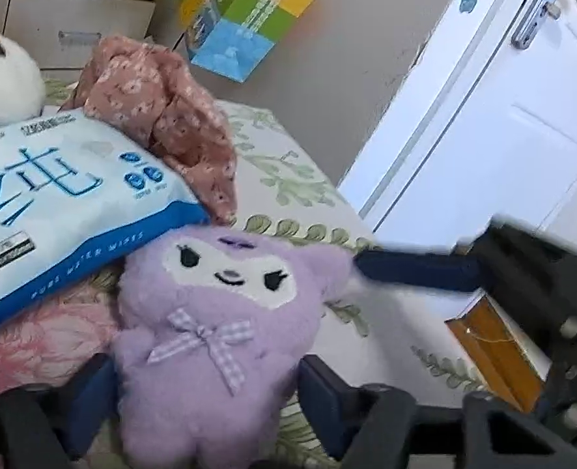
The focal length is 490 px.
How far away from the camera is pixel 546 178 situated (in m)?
1.065

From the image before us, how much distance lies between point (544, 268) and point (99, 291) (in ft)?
0.585

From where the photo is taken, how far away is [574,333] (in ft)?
0.491

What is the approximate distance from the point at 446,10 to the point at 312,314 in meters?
0.524

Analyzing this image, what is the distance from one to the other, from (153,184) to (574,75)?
0.937 metres

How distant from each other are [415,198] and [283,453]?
0.700 metres

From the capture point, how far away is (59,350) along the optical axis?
15.1 cm

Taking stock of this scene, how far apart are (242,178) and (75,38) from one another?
2.783 feet

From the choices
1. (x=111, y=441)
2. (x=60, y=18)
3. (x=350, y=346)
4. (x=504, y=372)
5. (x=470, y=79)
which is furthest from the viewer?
(x=504, y=372)

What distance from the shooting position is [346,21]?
645mm

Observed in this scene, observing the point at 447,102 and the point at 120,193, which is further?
the point at 447,102

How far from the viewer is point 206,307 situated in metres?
0.148

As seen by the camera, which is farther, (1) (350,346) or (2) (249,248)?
(1) (350,346)

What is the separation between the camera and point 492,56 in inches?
25.19

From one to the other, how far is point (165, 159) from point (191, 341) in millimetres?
79

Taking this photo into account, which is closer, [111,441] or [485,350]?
[111,441]

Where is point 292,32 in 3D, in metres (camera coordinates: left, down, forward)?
(-0.014, -0.315, 0.716)

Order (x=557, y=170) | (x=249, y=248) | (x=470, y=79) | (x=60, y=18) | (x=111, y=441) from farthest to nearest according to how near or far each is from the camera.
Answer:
(x=557, y=170) > (x=60, y=18) > (x=470, y=79) > (x=249, y=248) > (x=111, y=441)

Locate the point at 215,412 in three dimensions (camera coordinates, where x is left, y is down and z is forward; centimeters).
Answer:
(2.0, 5.1, 13.1)

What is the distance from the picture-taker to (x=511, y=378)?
1426 millimetres

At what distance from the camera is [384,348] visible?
0.781 feet

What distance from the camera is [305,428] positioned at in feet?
0.587

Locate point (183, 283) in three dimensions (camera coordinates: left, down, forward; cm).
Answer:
(3.3, 1.6, 15.2)
